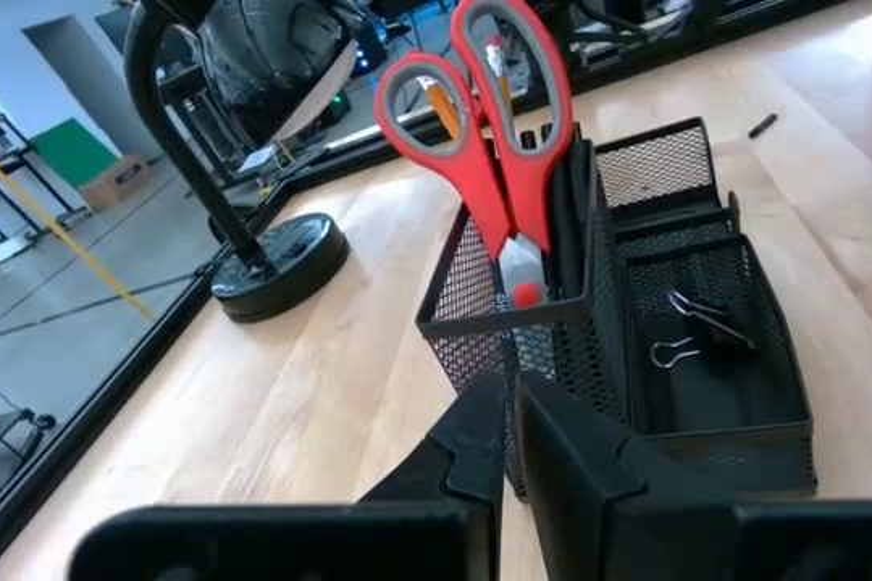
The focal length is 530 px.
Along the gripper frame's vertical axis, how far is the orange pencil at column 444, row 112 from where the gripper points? 5.3 cm up
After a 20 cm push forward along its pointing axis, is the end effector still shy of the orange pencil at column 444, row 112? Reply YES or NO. NO
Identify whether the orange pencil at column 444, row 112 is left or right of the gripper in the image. left
